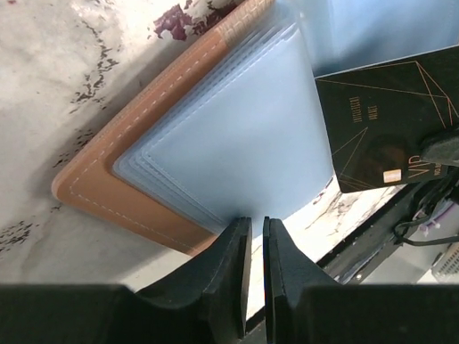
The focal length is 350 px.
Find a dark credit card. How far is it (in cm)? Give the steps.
Position in the image: (382, 108)
Endpoints: (328, 137), (458, 109)
Size in pixels = √((458 − 328)² + (137 − 109)²) = 133 px
Physical size ≈ 5.4 cm
Depth = focal length × physical size / size in pixels = 350 × 5.4 / 133 = 14.2 cm
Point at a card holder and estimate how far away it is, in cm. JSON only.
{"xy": [240, 148], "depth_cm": 11.4}
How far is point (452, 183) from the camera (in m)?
0.41
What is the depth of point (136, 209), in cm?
10.6
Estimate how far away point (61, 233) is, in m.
0.10
